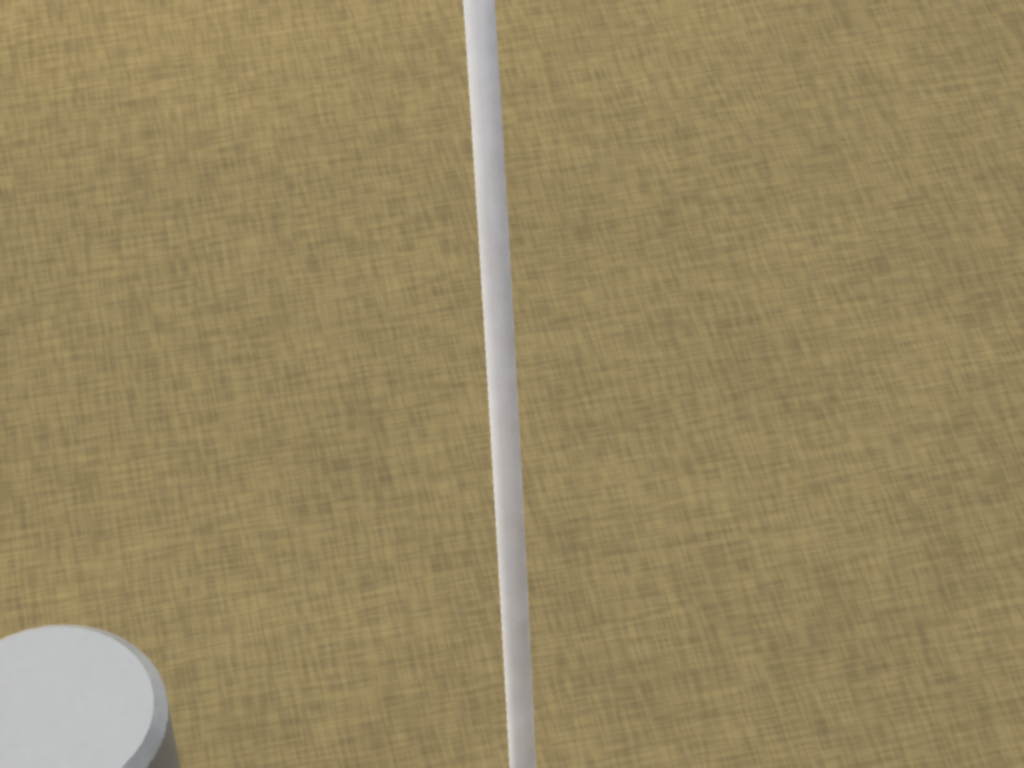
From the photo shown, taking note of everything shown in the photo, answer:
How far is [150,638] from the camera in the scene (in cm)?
108.9

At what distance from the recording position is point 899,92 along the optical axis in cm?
127.2

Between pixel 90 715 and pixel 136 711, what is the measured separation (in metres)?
0.014

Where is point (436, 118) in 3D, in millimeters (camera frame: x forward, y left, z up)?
(1269, 32, 113)

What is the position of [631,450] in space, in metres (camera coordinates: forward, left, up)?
(1.142, -0.046, -0.026)

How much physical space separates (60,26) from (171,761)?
1.549 ft

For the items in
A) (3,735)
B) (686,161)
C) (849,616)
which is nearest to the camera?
(3,735)

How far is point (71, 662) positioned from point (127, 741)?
37mm

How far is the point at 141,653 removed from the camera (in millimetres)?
951

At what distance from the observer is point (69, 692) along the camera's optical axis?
93.8 cm

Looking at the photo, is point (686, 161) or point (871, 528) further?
point (686, 161)

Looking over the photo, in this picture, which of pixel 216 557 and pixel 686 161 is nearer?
pixel 216 557

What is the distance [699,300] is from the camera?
1.194 m

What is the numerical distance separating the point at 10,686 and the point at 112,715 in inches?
1.40

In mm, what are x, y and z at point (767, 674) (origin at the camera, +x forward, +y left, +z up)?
(1070, -92, -105)

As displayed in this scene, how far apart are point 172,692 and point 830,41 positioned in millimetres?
431

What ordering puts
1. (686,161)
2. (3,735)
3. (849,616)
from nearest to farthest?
(3,735) < (849,616) < (686,161)

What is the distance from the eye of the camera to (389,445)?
114.8 cm

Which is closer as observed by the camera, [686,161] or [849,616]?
[849,616]

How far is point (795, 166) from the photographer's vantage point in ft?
4.080

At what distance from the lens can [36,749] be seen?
0.924m

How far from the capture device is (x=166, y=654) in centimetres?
108.4

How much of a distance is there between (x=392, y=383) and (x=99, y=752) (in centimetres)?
28.4
